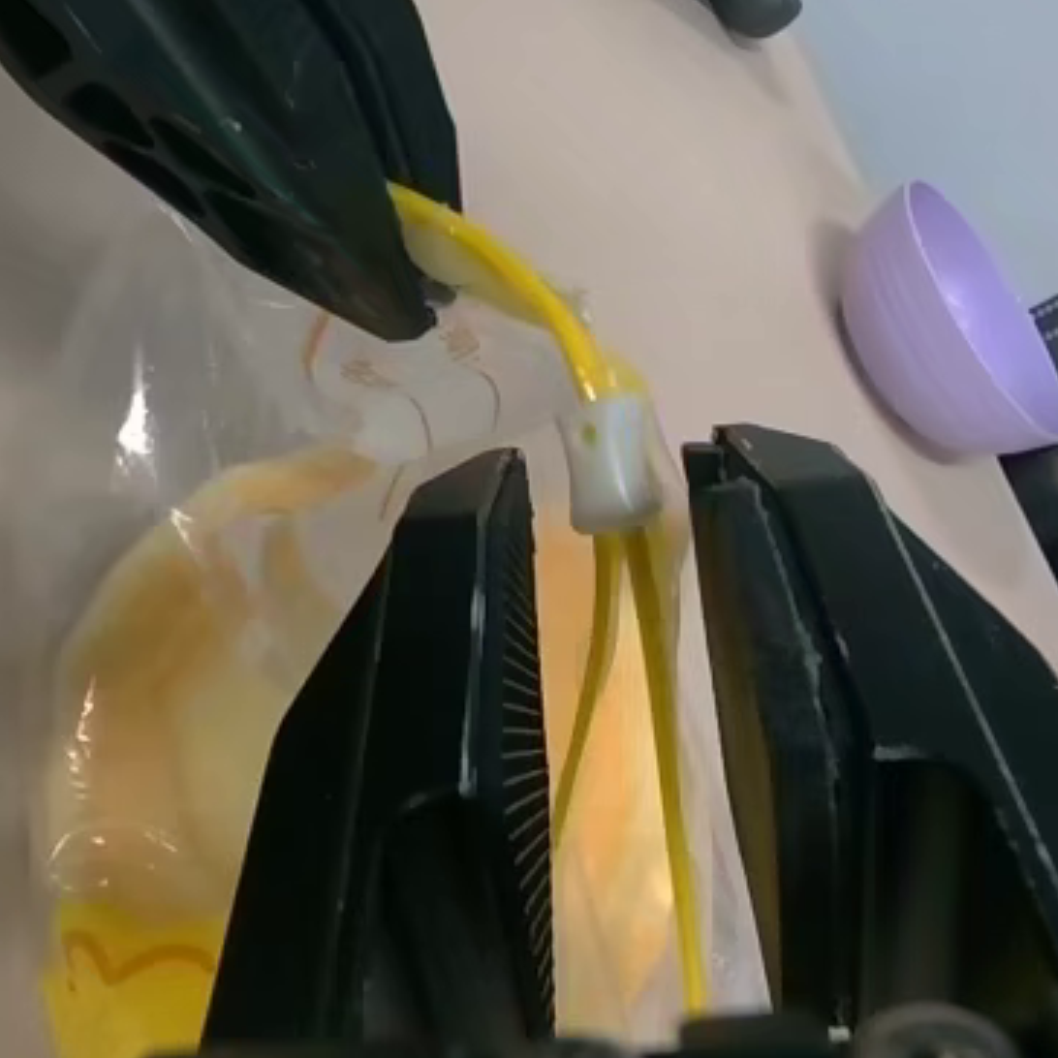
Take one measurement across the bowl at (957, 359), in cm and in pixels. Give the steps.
Real size ≈ 11.5 cm
Edge pixels: (868, 221), (1016, 451)
Apparent size = √((1016 − 868)² + (451 − 221)²) = 274 px
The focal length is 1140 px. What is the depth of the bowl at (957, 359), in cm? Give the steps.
Depth = focal length × real size / apparent size = 1140 × 11.5 / 274 = 47.8 cm
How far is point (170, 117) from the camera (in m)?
0.095
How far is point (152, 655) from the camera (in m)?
0.156
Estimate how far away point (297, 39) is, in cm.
9.9
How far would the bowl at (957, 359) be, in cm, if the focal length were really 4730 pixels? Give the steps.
Depth = focal length × real size / apparent size = 4730 × 11.5 / 274 = 198.5 cm
